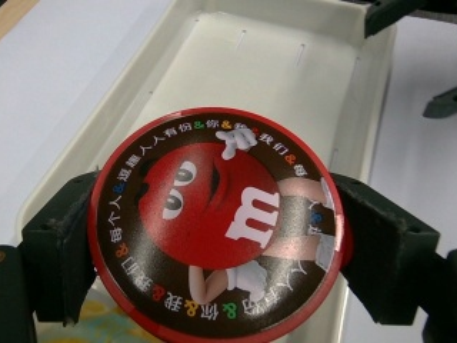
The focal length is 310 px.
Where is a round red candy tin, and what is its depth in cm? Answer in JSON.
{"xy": [216, 225], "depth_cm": 7.2}
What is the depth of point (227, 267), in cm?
6.8
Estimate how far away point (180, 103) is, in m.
0.295
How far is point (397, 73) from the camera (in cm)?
30.0
